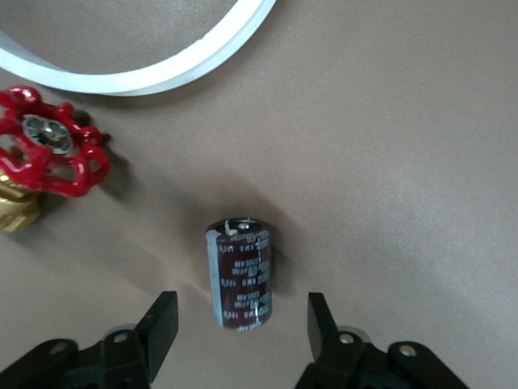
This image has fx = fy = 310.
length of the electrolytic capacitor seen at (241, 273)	2 inches.
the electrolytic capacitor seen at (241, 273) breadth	1 inch.
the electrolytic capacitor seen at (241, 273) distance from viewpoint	6 inches.
